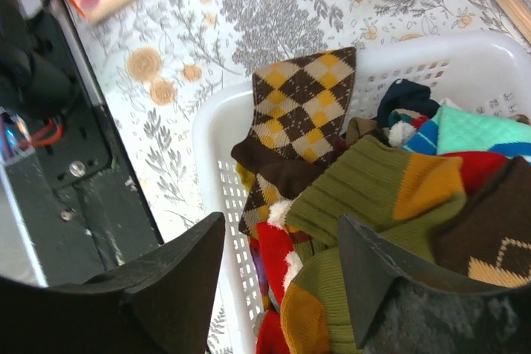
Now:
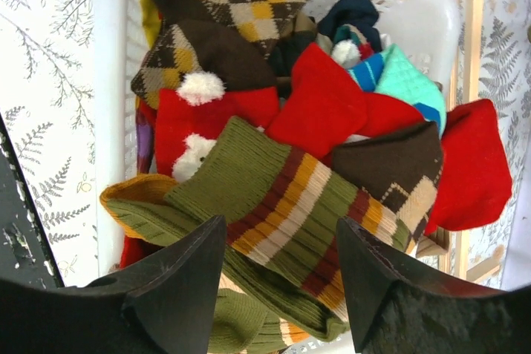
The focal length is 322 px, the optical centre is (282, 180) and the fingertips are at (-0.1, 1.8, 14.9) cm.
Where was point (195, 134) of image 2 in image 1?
[292, 252]
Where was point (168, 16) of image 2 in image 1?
[253, 170]
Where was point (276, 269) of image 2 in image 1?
out of view
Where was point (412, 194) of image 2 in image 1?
out of view
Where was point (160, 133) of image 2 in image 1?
[264, 258]
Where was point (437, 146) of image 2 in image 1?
out of view
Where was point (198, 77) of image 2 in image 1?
[278, 206]
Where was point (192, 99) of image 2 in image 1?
[279, 224]
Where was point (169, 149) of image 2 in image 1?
[275, 269]
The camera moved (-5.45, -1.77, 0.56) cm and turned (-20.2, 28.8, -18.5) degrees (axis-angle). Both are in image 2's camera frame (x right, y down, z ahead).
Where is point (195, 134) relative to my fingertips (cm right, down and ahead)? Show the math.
Match in image 1: (292, 252)
Lens distortion: small
Without the rotation = (292, 252) rotated by (20.2, -28.8, 18.5) degrees = (113, 109)
Parallax in x = 113 - 195 = -82 px
Pixels from centre = 113 - 282 = -169 px
Depth = (focal length × move right - pixels from centre × move ahead) / parallax = (322 × (-5.45) - (-169) × 0.56) / (-82) = (-1754.9 - (-94.64)) / (-82) = -1660.26 / (-82) = 20.2 cm
Right of the camera = (x - centre x) × depth / focal length = (195 - 282) × 20.2 / 322 = -5.5 cm
Down from the camera = (y - centre y) × depth / focal length = (134 - 180) × 20.2 / 322 = -2.9 cm
From the fingertips = (right, down, depth) - fingertips = (-5.5, -2.9, 20.2) - (-0.1, 1.8, 14.9) = (-5.4, -4.7, 5.3) cm
Between the fingers? no
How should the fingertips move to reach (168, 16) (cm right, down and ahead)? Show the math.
Match in image 1: (253, 170)
Lens distortion: small
Without the rotation = (253, 170) rotated by (20.2, -28.8, 18.5) degrees = (84, -9)
Parallax in x = 84 - 168 = -84 px
Pixels from centre = 84 - 282 = -198 px
Depth = (focal length × move right - pixels from centre × move ahead) / parallax = (322 × (-5.45) - (-198) × 0.56) / (-84) = (-1754.9 - (-110.88)) / (-84) = -1644.02 / (-84) = 19.6 cm
Right of the camera = (x - centre x) × depth / focal length = (168 - 282) × 19.6 / 322 = -6.9 cm
Down from the camera = (y - centre y) × depth / focal length = (16 - 180) × 19.6 / 322 = -10.0 cm
From the fingertips = (right, down, depth) - fingertips = (-6.9, -10.0, 19.6) - (-0.1, 1.8, 14.9) = (-6.8, -11.8, 4.7) cm
Between the fingers? no
